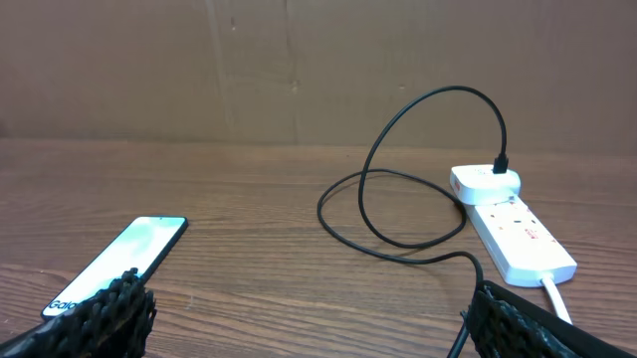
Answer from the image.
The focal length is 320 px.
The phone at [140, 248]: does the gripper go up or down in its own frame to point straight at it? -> down
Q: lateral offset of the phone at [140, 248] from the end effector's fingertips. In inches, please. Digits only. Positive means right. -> -8.1
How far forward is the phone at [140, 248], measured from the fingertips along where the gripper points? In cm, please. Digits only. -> 23.3
